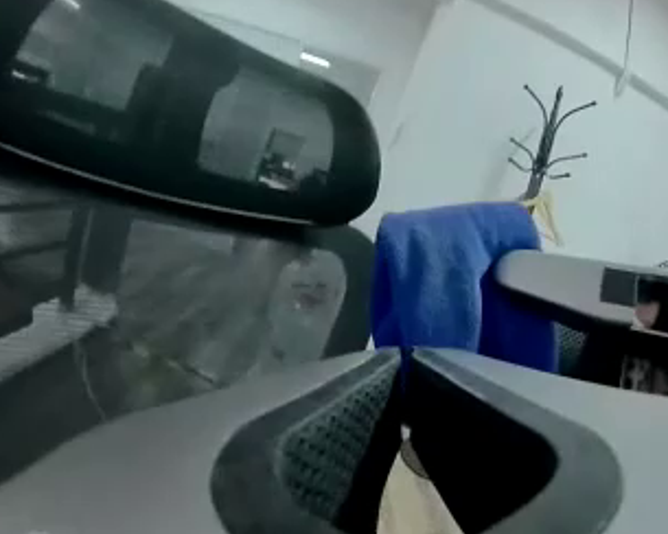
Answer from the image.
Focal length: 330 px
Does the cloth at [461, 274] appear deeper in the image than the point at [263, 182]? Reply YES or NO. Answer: NO
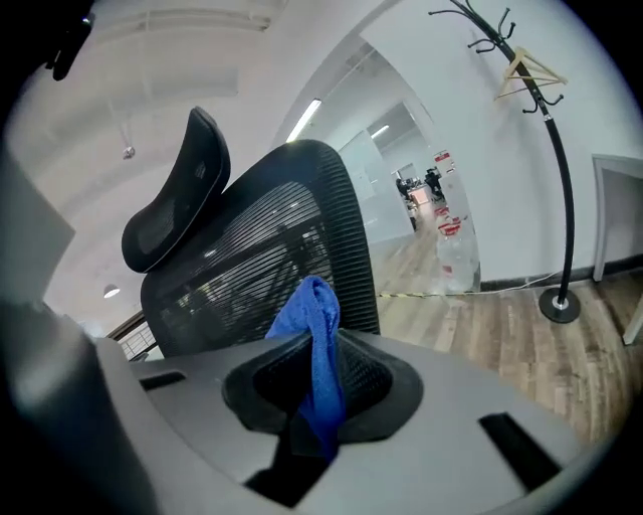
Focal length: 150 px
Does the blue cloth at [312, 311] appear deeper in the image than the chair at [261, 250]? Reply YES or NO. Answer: NO
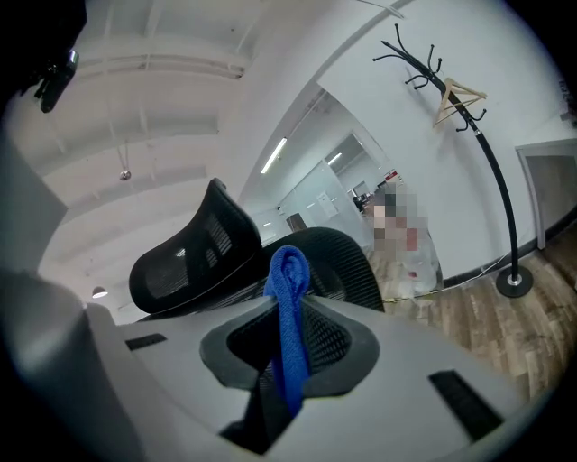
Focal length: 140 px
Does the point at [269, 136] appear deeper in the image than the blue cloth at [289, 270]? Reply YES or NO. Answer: YES
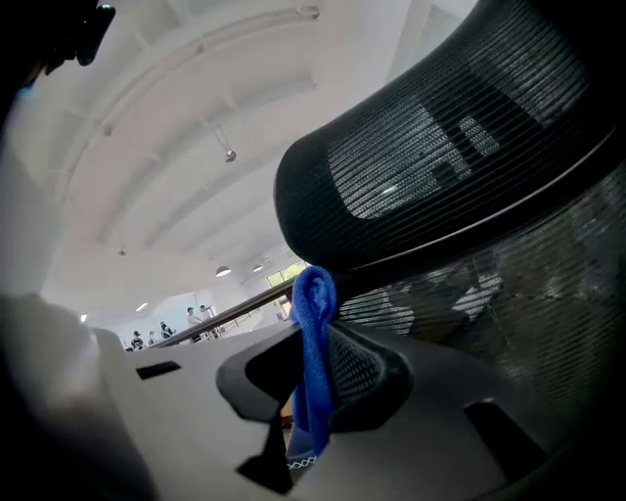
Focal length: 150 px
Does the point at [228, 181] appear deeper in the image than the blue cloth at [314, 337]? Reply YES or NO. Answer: YES
